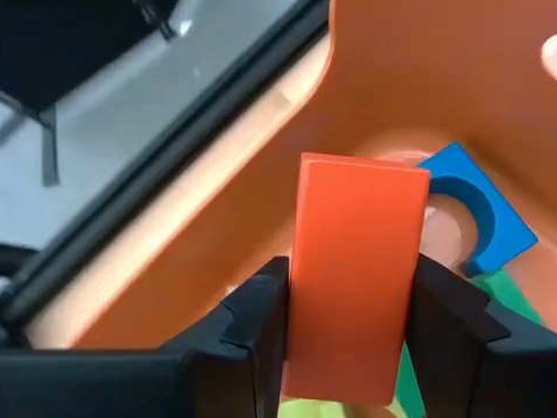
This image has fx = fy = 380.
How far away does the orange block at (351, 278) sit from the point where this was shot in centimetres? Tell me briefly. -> Approximately 8.4 centimeters.
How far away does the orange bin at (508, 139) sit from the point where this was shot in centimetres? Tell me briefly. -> Approximately 16.7 centimeters.
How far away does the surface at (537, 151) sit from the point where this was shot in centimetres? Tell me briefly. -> Approximately 15.9 centimeters.
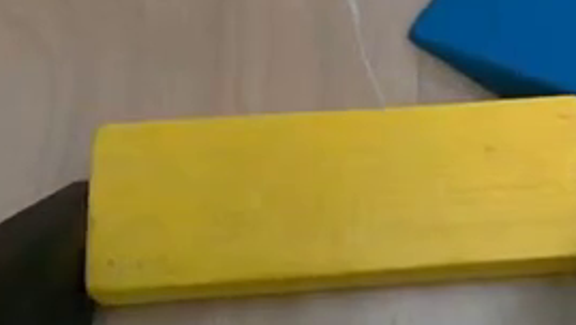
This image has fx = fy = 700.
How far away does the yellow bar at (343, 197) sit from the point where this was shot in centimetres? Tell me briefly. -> Approximately 9.8 centimeters.
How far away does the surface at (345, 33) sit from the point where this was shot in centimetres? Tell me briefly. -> Approximately 12.4 centimeters.
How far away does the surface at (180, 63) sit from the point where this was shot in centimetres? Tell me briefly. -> Approximately 12.2 centimeters.
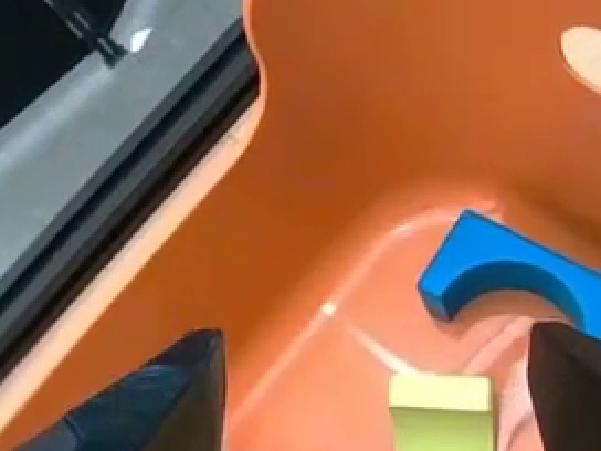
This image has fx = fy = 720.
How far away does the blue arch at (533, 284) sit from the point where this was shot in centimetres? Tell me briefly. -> Approximately 21.7 centimeters.
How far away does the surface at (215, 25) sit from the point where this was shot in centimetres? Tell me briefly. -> Approximately 138.3 centimeters.
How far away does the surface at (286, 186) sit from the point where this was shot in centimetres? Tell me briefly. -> Approximately 21.6 centimeters.
